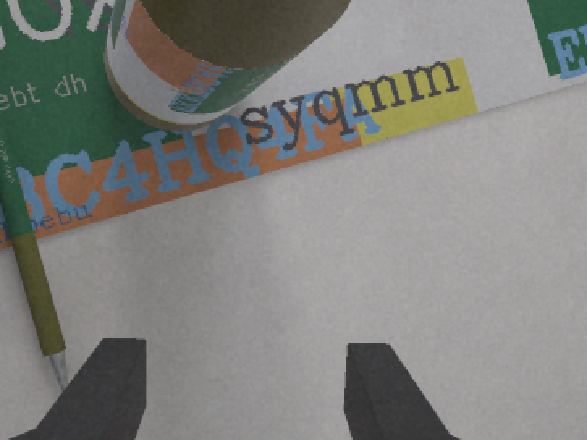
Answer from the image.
The pen at pixel (13,203) sits 19.6 centimetres from the camera.
The spot at (7,28) has a depth from the camera of 20.4 centimetres.
The photo places the spot at (156,135) at a depth of 22.1 centimetres.
Along the camera's viewing axis, the spot at (521,15) is 28.2 centimetres out.
From the viewpoint of this photo, the spot at (204,33) is 12.6 centimetres away.
The distance from the spot at (332,380) to the pen at pixel (13,203) is 13.5 centimetres.
